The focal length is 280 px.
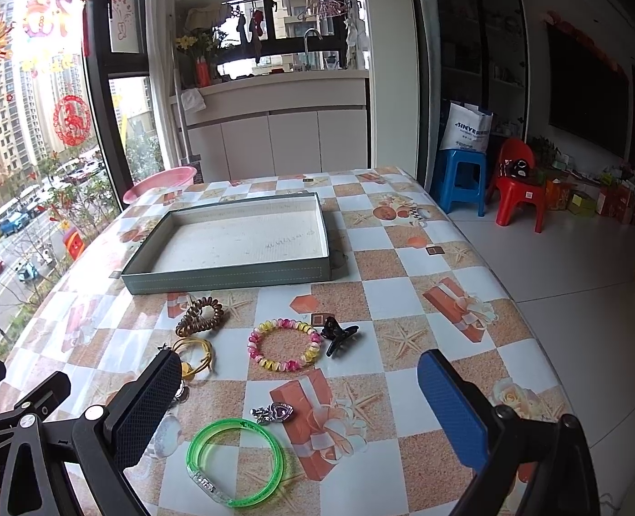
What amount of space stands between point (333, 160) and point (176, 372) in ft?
5.53

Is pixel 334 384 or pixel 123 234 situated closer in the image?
pixel 334 384

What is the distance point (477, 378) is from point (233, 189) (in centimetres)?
62.1

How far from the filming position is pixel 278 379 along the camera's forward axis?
23.7cm

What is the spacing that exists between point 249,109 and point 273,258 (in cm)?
138.4

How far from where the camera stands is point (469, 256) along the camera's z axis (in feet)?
1.20

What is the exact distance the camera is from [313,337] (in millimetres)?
267

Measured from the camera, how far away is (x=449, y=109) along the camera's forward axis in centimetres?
138.2

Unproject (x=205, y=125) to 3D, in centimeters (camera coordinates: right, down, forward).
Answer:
(-65.2, -80.7, 145.1)

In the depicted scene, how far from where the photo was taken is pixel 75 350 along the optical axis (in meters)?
0.25

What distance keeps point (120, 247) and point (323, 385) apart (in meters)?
0.46

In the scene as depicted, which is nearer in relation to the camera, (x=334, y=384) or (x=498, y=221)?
(x=334, y=384)

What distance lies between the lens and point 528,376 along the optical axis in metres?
0.20

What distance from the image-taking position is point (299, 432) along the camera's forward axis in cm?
19.3

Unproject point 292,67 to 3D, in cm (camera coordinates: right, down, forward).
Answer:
(-15.7, -141.3, 171.2)

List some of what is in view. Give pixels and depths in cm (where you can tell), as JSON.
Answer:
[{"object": "small silver heart charm", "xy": [276, 413], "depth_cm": 20.4}, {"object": "pink-and-yellow beaded bracelet", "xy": [284, 345]}, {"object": "translucent green plastic bangle", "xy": [236, 461]}, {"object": "shallow grey-green rectangular tray", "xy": [233, 276], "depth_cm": 33.3}]

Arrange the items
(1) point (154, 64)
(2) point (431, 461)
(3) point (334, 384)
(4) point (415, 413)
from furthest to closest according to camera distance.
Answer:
(1) point (154, 64), (3) point (334, 384), (4) point (415, 413), (2) point (431, 461)

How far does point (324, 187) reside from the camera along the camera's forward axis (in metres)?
0.61
